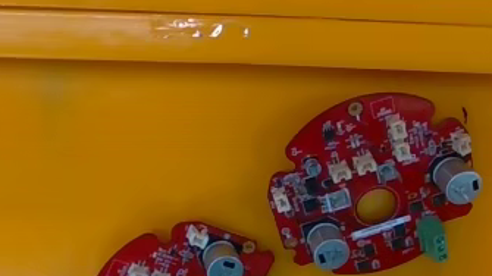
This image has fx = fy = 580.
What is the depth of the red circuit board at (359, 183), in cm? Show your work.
Real span ≈ 7.4 cm
Edges: (270, 183), (433, 183)
Span in the image = 433 - 270 = 163 px
Depth = focal length · real span / span in the image = 580 · 7.4 / 163 = 26.3 cm
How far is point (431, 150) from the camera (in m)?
0.251
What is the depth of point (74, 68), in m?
0.248
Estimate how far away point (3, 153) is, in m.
0.259
